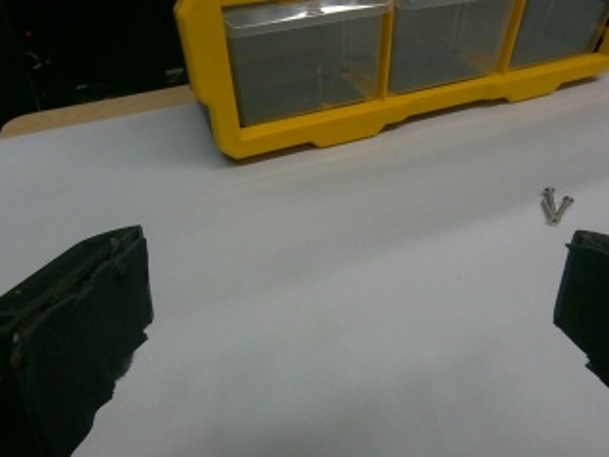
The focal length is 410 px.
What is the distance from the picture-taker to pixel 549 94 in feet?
1.256

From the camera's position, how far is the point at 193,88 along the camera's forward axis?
10.50 inches

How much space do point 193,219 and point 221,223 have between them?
2.0 centimetres

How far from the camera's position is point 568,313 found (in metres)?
0.084

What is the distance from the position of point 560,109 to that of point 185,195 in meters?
0.330

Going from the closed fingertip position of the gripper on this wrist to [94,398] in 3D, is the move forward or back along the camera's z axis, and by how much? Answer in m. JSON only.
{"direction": "back", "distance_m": 0.044}

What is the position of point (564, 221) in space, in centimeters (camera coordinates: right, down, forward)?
(16.3, -0.4, 25.4)

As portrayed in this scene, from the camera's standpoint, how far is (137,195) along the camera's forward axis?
289 millimetres

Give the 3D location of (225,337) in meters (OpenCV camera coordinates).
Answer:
(-0.038, 0.053, 0.201)

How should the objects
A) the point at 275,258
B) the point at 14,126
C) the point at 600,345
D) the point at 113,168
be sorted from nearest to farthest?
the point at 600,345 < the point at 275,258 < the point at 113,168 < the point at 14,126

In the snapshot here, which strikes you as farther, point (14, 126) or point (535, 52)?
point (14, 126)

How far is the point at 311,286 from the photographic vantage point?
0.223 m

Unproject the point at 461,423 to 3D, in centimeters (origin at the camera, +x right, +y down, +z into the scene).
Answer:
(6.4, 8.0, 16.6)

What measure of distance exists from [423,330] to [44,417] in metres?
0.171

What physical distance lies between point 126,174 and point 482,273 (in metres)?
0.253

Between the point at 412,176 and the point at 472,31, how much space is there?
135 millimetres

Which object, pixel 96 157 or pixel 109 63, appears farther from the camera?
pixel 109 63

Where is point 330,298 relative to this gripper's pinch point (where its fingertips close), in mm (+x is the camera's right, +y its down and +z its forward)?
(1, 29, 103)

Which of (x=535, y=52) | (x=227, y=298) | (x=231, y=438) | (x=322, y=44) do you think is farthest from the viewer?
(x=535, y=52)

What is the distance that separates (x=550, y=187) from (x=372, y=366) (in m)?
0.185

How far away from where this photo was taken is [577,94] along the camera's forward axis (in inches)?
15.01

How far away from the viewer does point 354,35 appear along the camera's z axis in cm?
28.8

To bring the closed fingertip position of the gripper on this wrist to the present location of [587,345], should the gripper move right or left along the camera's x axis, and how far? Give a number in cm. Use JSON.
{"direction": "right", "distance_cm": 4.4}

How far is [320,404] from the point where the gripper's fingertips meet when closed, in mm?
91

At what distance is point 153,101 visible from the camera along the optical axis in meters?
0.433

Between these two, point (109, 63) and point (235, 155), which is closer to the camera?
point (235, 155)

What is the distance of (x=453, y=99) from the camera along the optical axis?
0.348 metres
